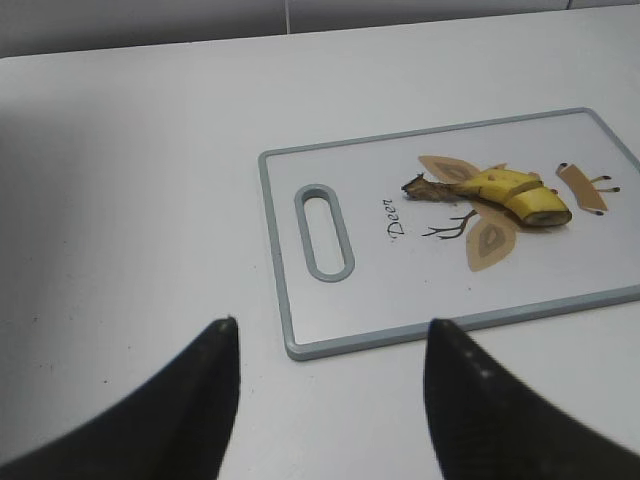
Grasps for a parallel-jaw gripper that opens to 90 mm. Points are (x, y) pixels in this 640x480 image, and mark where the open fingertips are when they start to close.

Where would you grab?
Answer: [[471, 217], [485, 165]]

